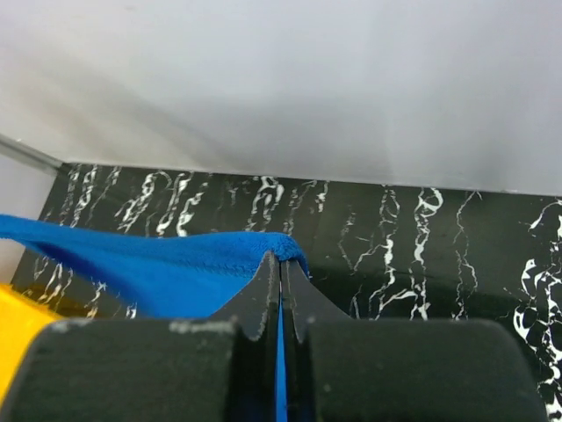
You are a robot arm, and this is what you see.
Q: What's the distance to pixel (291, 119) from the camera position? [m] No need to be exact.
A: 0.34 m
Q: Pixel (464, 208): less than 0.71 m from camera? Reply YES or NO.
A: YES
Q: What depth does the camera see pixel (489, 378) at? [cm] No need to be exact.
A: 3 cm
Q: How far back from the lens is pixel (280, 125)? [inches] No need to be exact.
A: 14 in
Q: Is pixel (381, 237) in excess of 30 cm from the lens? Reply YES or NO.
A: YES
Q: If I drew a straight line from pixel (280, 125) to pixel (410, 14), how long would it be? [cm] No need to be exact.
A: 18 cm
